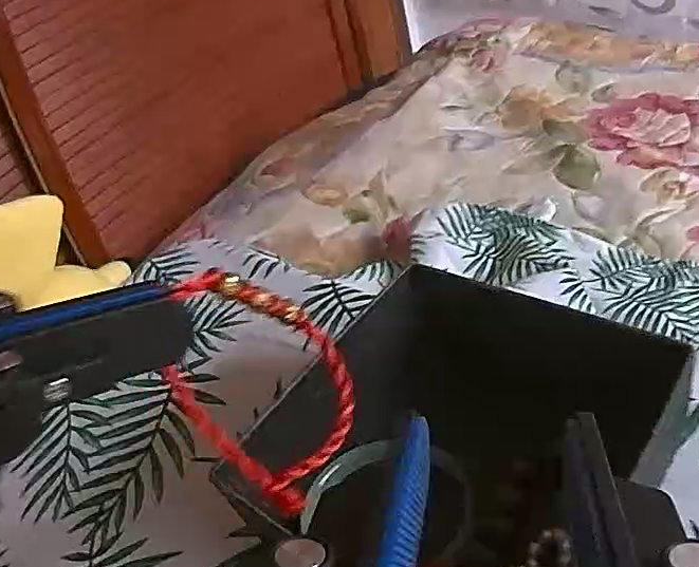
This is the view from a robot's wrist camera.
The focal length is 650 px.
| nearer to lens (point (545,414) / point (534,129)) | Point (545,414). |
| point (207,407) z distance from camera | 33.4 centimetres. |
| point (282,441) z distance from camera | 24.3 centimetres. |
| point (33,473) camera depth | 33.2 centimetres. |
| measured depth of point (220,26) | 107.4 centimetres. |
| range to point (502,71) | 118.5 centimetres. |
